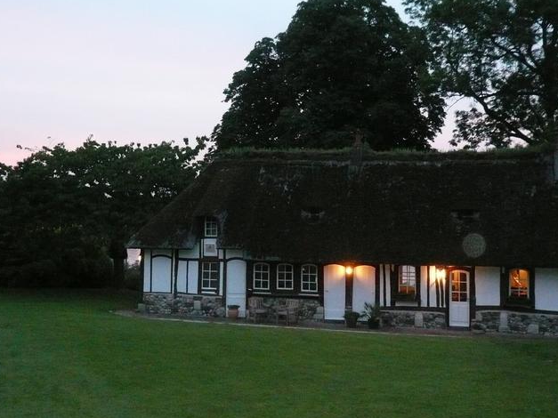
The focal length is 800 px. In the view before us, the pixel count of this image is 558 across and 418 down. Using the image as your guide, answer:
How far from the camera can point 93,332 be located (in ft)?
69.9

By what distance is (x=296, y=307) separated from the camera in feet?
87.9

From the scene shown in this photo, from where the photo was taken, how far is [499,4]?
33864mm

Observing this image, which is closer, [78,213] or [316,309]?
[316,309]

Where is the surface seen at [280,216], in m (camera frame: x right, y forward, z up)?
(0.07, 27.68, -0.26)

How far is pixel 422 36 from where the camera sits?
36.9 m

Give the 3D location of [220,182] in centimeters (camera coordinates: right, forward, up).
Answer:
(-216, 2963, 97)

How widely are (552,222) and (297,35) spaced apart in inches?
715

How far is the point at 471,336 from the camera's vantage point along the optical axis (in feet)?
76.2

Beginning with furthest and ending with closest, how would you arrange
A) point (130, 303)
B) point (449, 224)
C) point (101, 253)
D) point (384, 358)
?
1. point (101, 253)
2. point (130, 303)
3. point (449, 224)
4. point (384, 358)

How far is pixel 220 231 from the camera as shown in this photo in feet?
90.7

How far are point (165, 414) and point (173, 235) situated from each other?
16031 mm

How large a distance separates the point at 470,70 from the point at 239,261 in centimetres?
1547

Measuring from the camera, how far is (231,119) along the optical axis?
40.6 metres

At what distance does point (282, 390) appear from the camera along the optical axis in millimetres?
14460

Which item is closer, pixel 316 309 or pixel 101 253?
pixel 316 309

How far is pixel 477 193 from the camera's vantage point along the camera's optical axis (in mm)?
26532

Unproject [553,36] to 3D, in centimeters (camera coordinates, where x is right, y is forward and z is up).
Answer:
(1186, 3402, 749)

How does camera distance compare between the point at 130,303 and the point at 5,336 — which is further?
the point at 130,303

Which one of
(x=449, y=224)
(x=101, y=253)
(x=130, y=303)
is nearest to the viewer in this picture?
(x=449, y=224)

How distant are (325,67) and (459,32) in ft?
21.2

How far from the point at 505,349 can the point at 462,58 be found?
62.7ft

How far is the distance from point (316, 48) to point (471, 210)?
1458cm
